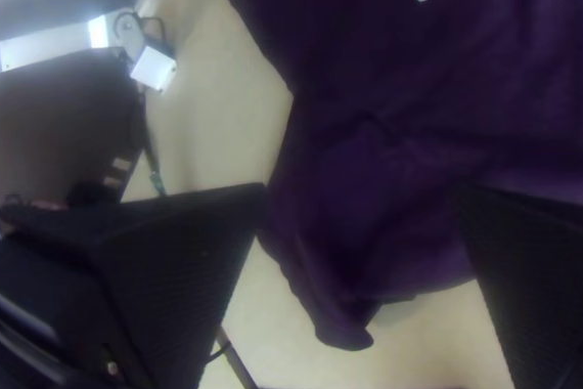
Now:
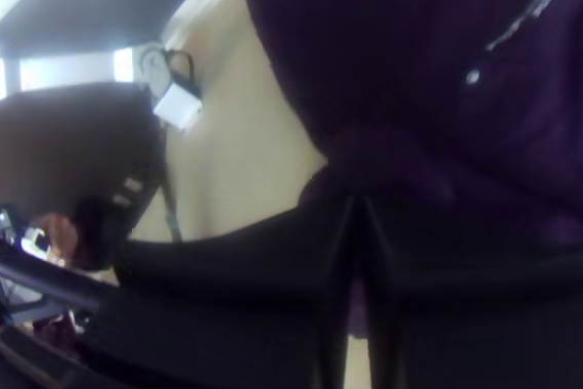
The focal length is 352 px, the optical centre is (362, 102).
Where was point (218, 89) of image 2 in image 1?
[190, 47]
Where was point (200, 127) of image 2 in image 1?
[176, 85]
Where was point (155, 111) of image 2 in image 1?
[132, 74]
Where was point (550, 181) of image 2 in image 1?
[504, 86]
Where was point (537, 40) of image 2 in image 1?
out of view
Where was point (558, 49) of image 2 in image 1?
out of view
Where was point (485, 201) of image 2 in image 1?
[441, 109]
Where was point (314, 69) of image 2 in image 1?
[277, 11]
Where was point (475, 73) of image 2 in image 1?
out of view
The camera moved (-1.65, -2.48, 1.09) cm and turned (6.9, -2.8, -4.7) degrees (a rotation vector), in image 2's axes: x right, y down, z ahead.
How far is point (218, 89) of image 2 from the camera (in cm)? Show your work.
In image 1: (190, 47)
Lens distortion: too large to triangulate
Depth by eye ≈ 48.9 cm
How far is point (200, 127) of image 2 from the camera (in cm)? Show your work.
In image 1: (176, 85)
Lens distortion: too large to triangulate
Depth by eye ≈ 46.4 cm
